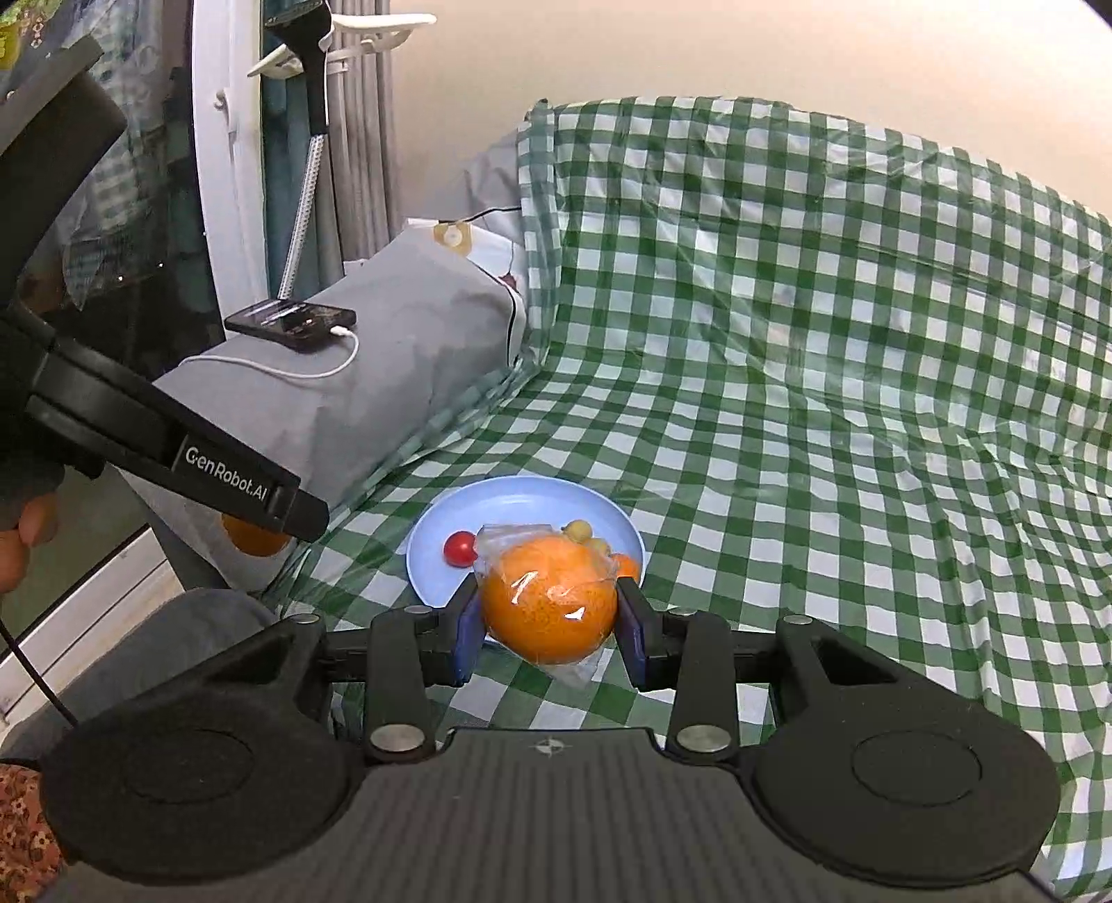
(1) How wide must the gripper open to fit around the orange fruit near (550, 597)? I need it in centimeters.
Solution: 3.2 centimeters
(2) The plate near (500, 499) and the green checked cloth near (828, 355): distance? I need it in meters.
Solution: 0.511 meters
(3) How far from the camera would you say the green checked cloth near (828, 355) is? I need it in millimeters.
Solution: 660 millimeters
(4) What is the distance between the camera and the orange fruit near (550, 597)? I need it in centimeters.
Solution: 12.0 centimeters
